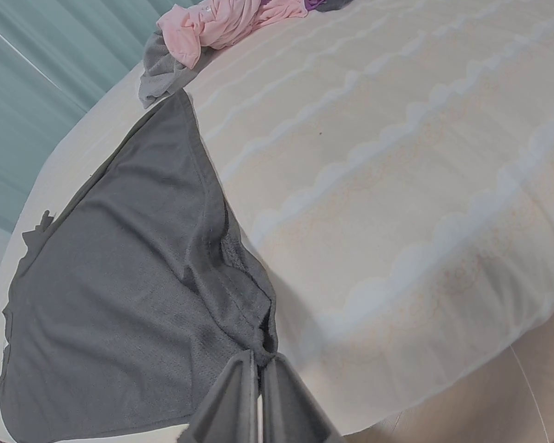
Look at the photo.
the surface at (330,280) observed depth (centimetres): 12.8
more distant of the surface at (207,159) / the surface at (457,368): surface at (207,159)
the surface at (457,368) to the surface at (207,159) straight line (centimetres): 24.6
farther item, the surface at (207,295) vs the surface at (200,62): surface at (200,62)
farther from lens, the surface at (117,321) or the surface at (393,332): surface at (117,321)
